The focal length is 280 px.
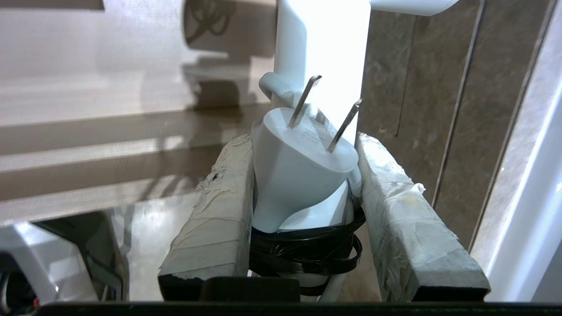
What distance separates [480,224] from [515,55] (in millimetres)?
169

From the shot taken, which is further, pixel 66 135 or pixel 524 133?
pixel 66 135

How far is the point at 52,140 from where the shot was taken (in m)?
0.365

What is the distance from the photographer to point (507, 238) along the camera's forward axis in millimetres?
299

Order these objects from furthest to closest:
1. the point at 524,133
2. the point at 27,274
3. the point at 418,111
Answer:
the point at 27,274, the point at 418,111, the point at 524,133

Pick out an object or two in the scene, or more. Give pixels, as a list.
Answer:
- white plug [298, 171]

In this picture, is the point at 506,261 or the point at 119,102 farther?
the point at 119,102

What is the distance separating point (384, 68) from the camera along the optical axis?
40.4 cm

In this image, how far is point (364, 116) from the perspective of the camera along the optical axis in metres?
0.471

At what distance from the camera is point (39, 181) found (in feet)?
1.013

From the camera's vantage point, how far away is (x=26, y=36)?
36.4cm

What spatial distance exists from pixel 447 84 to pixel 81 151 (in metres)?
0.438

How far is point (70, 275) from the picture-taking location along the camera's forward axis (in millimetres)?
553

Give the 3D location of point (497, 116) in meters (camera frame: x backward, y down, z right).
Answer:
(-0.265, -0.039, 0.204)

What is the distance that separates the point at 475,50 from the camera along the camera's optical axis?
275 millimetres

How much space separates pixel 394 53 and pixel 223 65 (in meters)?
0.269

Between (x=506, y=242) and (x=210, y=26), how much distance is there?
488 millimetres

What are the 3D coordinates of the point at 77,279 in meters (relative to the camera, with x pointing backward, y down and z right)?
(-0.566, 0.246, -0.414)
